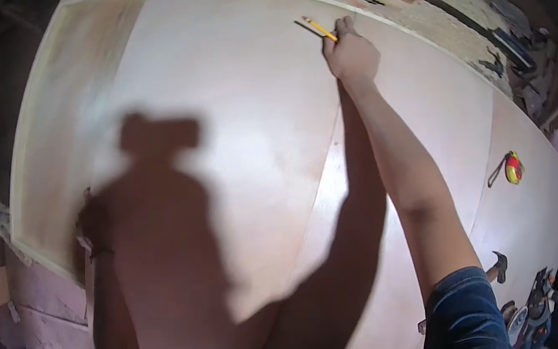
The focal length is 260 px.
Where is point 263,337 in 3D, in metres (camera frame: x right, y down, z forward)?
(-0.023, 0.348, 0.470)

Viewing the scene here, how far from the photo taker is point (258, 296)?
1.507 ft

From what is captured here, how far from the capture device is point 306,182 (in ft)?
1.526

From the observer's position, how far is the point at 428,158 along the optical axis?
0.313 metres

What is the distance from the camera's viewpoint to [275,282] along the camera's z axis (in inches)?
18.27

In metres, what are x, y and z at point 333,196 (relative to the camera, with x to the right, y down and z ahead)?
(0.102, 0.039, 0.467)

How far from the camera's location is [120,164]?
0.444 meters

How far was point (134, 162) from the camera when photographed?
1.478ft

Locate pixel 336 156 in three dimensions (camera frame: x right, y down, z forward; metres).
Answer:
(0.107, -0.034, 0.466)

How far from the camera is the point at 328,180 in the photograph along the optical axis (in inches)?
18.31

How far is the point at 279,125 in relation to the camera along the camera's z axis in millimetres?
463

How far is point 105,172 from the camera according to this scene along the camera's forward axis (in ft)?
1.445
